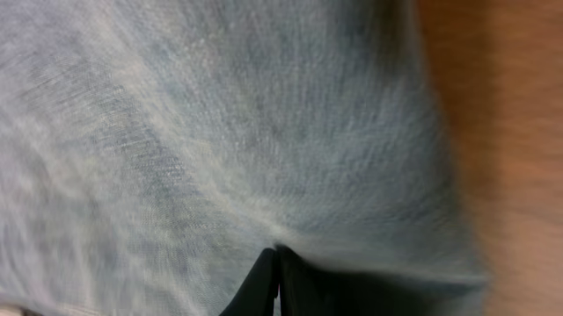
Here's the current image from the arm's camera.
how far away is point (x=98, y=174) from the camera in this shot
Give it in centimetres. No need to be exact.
Roughly 13 cm.

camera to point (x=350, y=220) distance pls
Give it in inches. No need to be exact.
That's 3 in.

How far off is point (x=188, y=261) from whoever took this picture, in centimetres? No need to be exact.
Approximately 12 cm.

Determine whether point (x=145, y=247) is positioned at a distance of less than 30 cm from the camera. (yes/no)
Yes

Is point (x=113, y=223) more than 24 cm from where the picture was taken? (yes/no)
No

